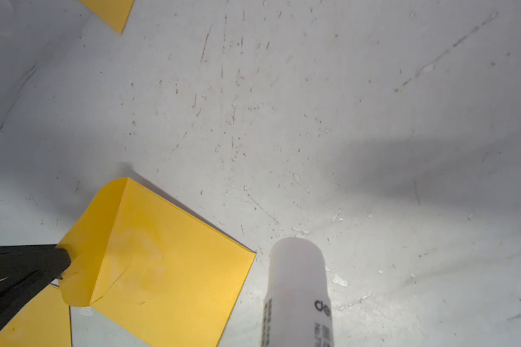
Does the yellow envelope at (156, 270) fit in 0.18 metres of space side to side? -> yes
How far back from the lens is the yellow envelope at (156, 270) in m? Round it. Use a full sentence. -> The distance between the lens and the yellow envelope at (156, 270) is 0.23 metres.
